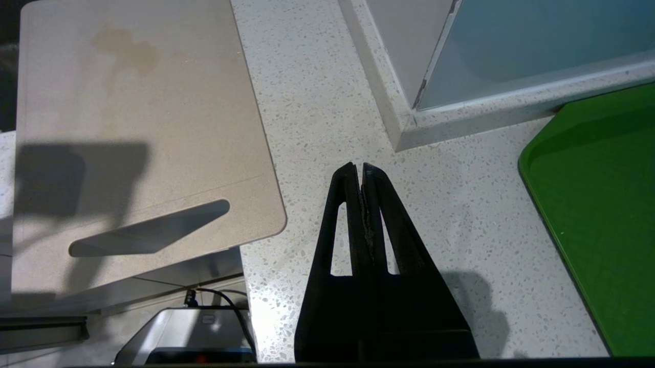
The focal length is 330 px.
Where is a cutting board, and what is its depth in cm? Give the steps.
Position in the image: (138, 127)
Edge pixels: (16, 150), (268, 150)
Span in pixels = 268 - 16 = 252 px
Actual span: about 27.0 cm
Distance = focal length * actual span / span in pixels = 330 * 27.0 / 252 = 35.4 cm
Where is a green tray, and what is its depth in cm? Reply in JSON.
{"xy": [598, 215], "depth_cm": 30.8}
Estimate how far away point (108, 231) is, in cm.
31.4
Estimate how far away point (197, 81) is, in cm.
37.2
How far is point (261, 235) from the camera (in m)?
0.312
